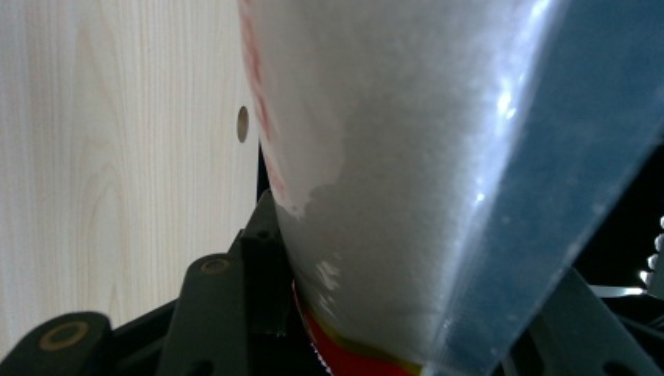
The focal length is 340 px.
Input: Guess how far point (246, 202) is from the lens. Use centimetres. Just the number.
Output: 49.9
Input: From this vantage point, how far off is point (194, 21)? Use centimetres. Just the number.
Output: 29.8
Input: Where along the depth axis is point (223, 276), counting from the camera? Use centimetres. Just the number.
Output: 6.8
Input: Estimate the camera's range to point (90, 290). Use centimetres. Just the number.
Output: 20.2
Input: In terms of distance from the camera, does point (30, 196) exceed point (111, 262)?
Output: No.
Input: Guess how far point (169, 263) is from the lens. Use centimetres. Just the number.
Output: 29.3
